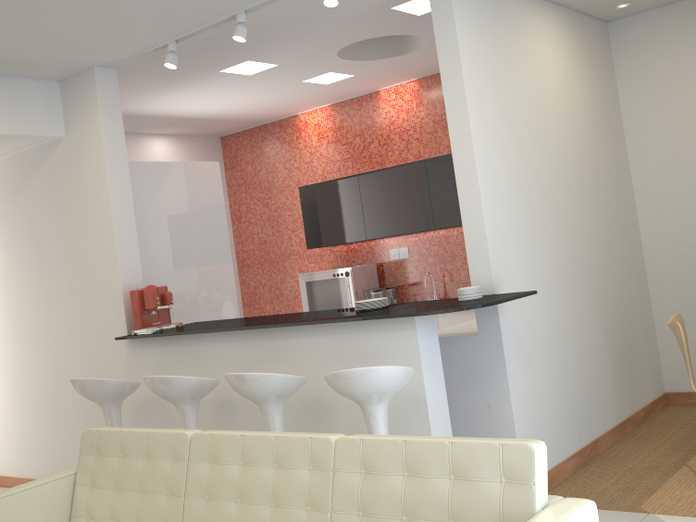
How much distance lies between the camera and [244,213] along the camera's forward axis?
963cm

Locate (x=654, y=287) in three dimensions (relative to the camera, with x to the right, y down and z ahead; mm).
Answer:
(2511, 216, 6643)

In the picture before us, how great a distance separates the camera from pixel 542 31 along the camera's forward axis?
5675 mm

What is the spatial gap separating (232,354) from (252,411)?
38 cm

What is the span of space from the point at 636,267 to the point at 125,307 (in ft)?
13.0

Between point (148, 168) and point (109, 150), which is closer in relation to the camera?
point (109, 150)

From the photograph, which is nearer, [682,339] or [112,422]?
[682,339]

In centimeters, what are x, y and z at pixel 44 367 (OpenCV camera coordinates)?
(-244, 85, 676)

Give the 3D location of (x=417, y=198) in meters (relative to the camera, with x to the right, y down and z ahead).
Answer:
(0.65, -0.59, 7.63)

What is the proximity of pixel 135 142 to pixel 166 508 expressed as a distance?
6.08 meters

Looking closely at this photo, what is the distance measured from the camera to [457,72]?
4.79 m

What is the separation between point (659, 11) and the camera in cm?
639

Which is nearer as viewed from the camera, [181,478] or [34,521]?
[181,478]

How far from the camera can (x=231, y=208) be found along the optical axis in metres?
9.76

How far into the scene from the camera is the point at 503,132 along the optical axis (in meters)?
5.07

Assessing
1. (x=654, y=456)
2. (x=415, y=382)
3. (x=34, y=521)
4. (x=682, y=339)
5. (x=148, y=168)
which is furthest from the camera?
(x=148, y=168)

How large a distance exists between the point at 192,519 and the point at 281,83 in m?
4.87

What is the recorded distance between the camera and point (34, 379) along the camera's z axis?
22.5ft

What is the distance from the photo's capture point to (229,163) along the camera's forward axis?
972cm

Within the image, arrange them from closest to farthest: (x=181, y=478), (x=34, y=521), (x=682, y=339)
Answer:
(x=181, y=478), (x=34, y=521), (x=682, y=339)

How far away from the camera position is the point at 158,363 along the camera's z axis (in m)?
5.81

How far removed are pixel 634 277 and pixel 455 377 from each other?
2253 millimetres

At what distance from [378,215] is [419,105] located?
3.77 ft
